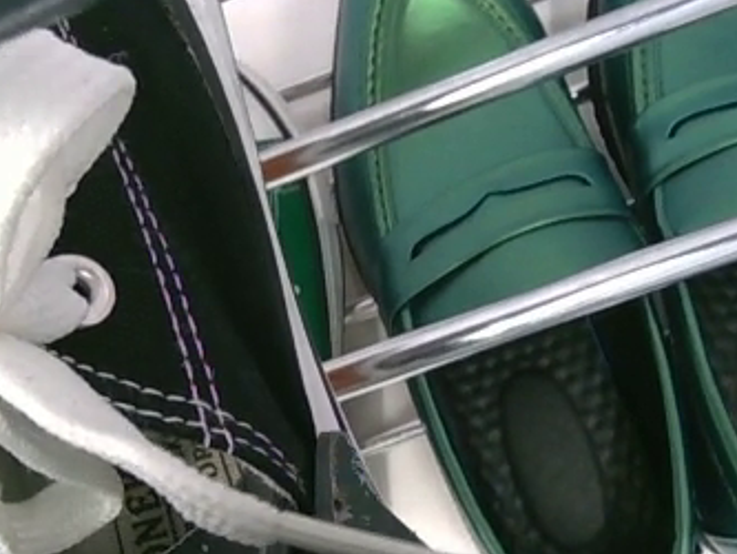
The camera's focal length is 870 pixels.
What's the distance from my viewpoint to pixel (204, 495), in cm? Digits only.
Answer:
9.8
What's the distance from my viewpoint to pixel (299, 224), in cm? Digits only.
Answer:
35.3
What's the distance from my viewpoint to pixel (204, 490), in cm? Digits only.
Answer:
9.8
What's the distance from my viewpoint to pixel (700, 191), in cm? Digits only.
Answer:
28.3
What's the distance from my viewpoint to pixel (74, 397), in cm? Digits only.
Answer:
9.6
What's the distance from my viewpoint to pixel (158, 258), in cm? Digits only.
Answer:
12.9
